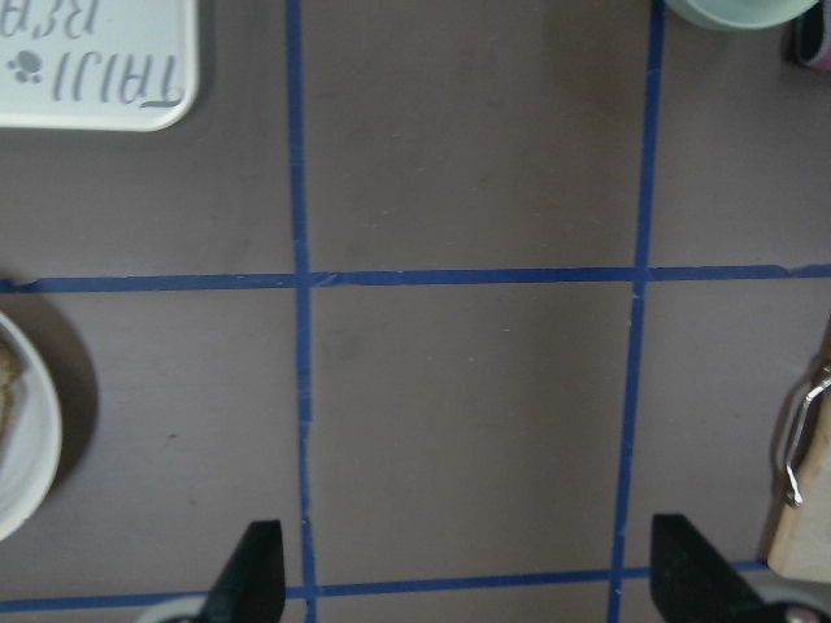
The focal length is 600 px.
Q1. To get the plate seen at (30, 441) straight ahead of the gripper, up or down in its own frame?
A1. down

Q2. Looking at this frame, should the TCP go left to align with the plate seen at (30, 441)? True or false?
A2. true

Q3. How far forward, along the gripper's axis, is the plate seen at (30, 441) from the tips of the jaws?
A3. 0.249m

